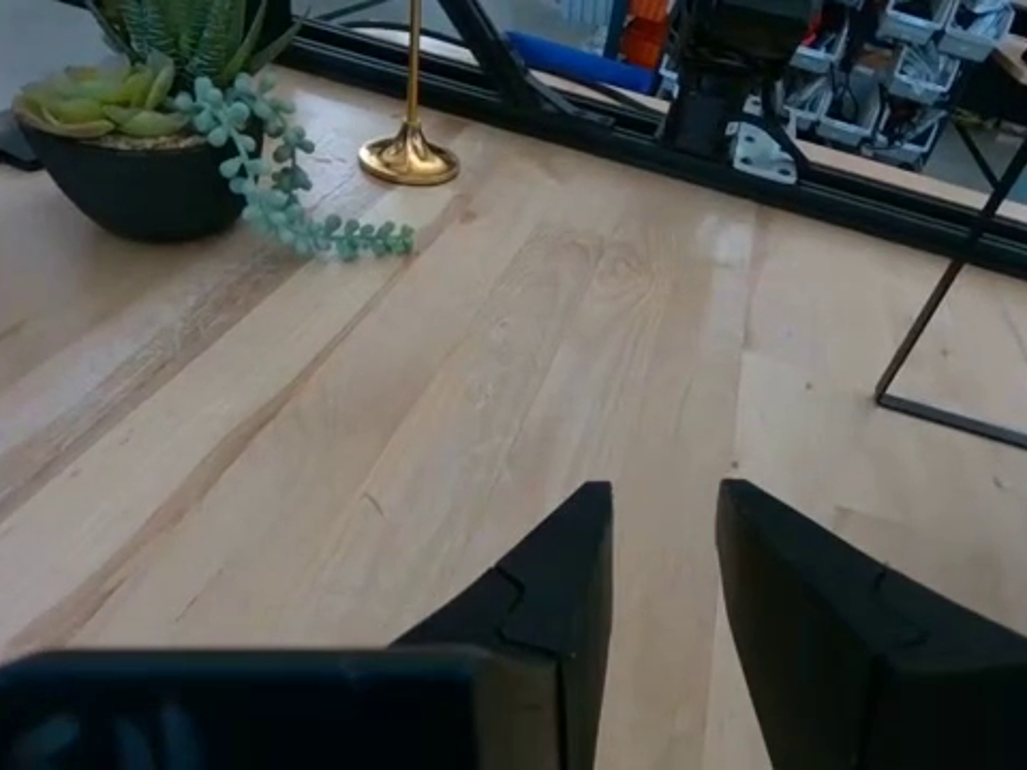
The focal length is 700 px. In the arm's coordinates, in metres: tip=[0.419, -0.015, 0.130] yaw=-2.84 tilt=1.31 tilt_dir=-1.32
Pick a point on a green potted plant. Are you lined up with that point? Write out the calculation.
Green potted plant: pixel (152, 125)
Spot straight below the gripper: below the picture
Gap right in the picture ≈ -0.205 m
Gap up in the picture ≈ 0.243 m
Picture right, in the arm's axes = (cos(yaw), sin(yaw)) = (cos(-2.84), sin(-2.84)) = (-0.955, -0.297)
Picture up, in the arm's axes = (-sin(yaw), cos(yaw)) = (0.297, -0.955)
Move = gap right × picture right + gap up × picture up = -0.205 × (-0.955, -0.297) + 0.243 × (0.297, -0.955) = (0.268, -0.171) m
Goal = tip + move = (0.419, -0.015) + (0.268, -0.171) = (0.687, -0.186) m
Distance to move = √(0.268² + (-0.171)²) = 0.318 m
Lined up (within 0.02 m)? 0.318 ≥ 0.02, so no
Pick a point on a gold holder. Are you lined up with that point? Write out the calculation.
Gold holder: pixel (401, 159)
Spot straight below the gripper: below the picture
Gap right in the picture ≈ -0.127 m
Gap up in the picture ≈ 0.392 m
Picture right, in the arm's axes = (cos(yaw), sin(yaw)) = (cos(-2.84), sin(-2.84)) = (-0.955, -0.297)
Picture up, in the arm's axes = (-sin(yaw), cos(yaw)) = (0.297, -0.955)
Move = gap right × picture right + gap up × picture up = -0.127 × (-0.955, -0.297) + 0.392 × (0.297, -0.955) = (0.238, -0.337) m
Goal = tip + move = (0.419, -0.015) + (0.238, -0.337) = (0.657, -0.352) m
Distance to move = √(0.238² + (-0.337)²) = 0.413 m
Lined up (within 0.02 m)? 0.413 ≥ 0.02, so no
